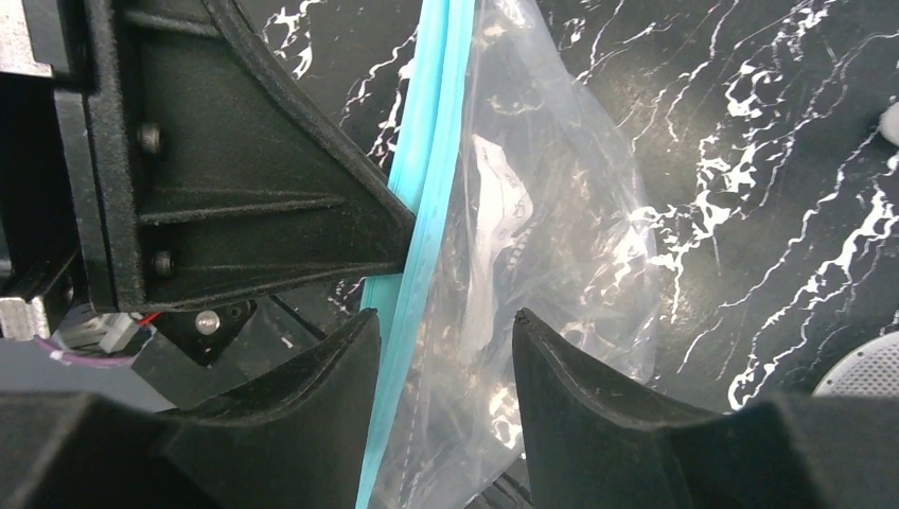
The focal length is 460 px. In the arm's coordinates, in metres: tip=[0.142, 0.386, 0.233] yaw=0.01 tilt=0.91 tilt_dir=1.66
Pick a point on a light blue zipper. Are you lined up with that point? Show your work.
Light blue zipper: pixel (420, 182)
Spot straight below the gripper: (473, 290)
Error right in the picture ≈ -0.006 m
Error up in the picture ≈ 0.042 m
Picture right, in the arm's axes = (cos(yaw), sin(yaw)) = (cos(0.01), sin(0.01)) = (1.000, 0.010)
Picture up, in the arm's axes = (-sin(yaw), cos(yaw)) = (-0.010, 1.000)
Move = error right × picture right + error up × picture up = -0.006 × (1.000, 0.010) + 0.042 × (-0.010, 1.000) = (-0.006, 0.042) m
Target = tip + move = (0.142, 0.386) + (-0.006, 0.042) = (0.136, 0.428) m
Length of the move = √((-0.006)² + 0.042²) = 0.042 m
Lined up (within 0.02 m)? 0.042 ≥ 0.02, so no
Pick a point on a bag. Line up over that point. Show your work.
Bag: pixel (532, 238)
Spot straight below the gripper: (473, 290)
Error right in the picture ≈ 0.046 m
Error up in the picture ≈ 0.042 m
Picture right, in the arm's axes = (cos(yaw), sin(yaw)) = (cos(0.01), sin(0.01)) = (1.000, 0.010)
Picture up, in the arm's axes = (-sin(yaw), cos(yaw)) = (-0.010, 1.000)
Move = error right × picture right + error up × picture up = 0.046 × (1.000, 0.010) + 0.042 × (-0.010, 1.000) = (0.046, 0.042) m
Target = tip + move = (0.142, 0.386) + (0.046, 0.042) = (0.188, 0.428) m
Length of the move = √(0.046² + 0.042²) = 0.062 m
Already lined up (within 0.02 m)? 0.062 ≥ 0.02, so no
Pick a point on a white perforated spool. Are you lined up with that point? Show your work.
White perforated spool: pixel (863, 375)
Spot straight below the gripper: (473, 290)
Error right in the picture ≈ 0.289 m
Error up in the picture ≈ -0.065 m
Picture right, in the arm's axes = (cos(yaw), sin(yaw)) = (cos(0.01), sin(0.01)) = (1.000, 0.010)
Picture up, in the arm's axes = (-sin(yaw), cos(yaw)) = (-0.010, 1.000)
Move = error right × picture right + error up × picture up = 0.289 × (1.000, 0.010) + (-0.065) × (-0.010, 1.000) = (0.290, -0.062) m
Target = tip + move = (0.142, 0.386) + (0.290, -0.062) = (0.432, 0.324) m
Length of the move = √(0.290² + (-0.062)²) = 0.297 m
Lined up (within 0.02 m)? 0.297 ≥ 0.02, so no
